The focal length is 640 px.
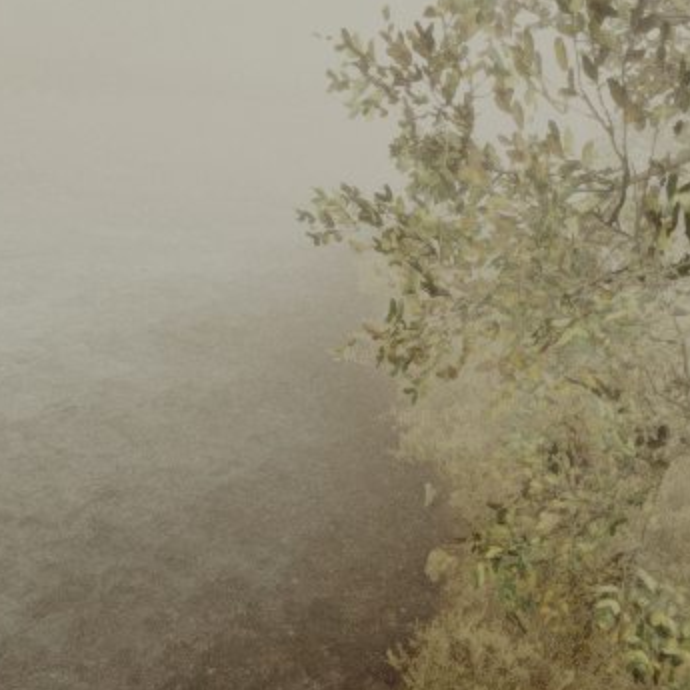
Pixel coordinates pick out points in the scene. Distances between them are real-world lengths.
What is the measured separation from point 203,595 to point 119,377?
4.58 m

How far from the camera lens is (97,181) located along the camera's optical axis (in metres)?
20.9

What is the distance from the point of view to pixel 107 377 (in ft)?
32.1

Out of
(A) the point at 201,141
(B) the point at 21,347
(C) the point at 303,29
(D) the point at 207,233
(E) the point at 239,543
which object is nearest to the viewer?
(E) the point at 239,543

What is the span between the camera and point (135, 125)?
32528 millimetres

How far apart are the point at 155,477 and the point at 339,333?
539 centimetres

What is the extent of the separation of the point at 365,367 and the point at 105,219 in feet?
30.8

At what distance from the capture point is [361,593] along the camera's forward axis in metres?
6.18

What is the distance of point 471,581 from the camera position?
6.10 metres

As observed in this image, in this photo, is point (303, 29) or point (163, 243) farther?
point (303, 29)

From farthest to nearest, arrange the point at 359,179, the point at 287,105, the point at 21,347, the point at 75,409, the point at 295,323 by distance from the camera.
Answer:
the point at 287,105, the point at 359,179, the point at 295,323, the point at 21,347, the point at 75,409

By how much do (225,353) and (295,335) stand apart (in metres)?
1.51

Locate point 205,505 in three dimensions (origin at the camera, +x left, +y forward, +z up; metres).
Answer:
(1.49, 7.28, -1.80)

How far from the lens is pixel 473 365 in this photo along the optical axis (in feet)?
36.5

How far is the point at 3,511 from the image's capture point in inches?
273

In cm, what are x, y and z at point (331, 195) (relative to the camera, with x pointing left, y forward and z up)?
(31, 2494, 546)

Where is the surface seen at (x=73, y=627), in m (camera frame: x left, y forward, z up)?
(2.24, 5.63, -2.40)

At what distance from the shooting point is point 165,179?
22.8 meters

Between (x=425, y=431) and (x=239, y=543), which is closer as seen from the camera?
(x=239, y=543)

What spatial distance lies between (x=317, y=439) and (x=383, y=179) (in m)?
24.0

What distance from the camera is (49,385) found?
30.9 ft

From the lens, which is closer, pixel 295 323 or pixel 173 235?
pixel 295 323
